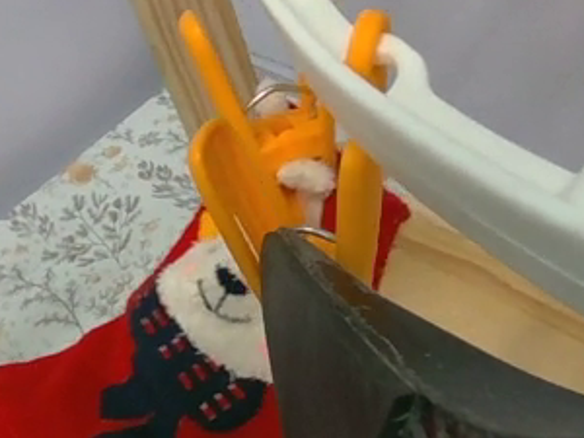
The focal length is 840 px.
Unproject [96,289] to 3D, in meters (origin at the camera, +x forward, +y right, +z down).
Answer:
(0.706, -0.167, 0.060)

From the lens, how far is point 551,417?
0.07m

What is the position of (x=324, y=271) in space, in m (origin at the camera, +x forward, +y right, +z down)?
(0.122, 0.004, 0.007)

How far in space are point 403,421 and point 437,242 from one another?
1.855 ft

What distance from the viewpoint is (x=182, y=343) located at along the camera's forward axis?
209 mm

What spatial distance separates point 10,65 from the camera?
796 mm

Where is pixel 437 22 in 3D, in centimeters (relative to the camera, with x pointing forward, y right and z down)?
(64.3, 10.4, -14.6)

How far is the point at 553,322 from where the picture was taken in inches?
23.18

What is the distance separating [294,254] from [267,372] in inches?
2.95

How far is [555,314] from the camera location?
59.1cm

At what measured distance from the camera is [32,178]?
0.84 metres

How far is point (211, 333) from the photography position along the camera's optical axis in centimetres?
20.6

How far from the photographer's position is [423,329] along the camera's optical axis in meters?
0.10

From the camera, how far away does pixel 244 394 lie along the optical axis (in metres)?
0.20

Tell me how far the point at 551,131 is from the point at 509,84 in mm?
45

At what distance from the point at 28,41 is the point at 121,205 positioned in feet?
0.64
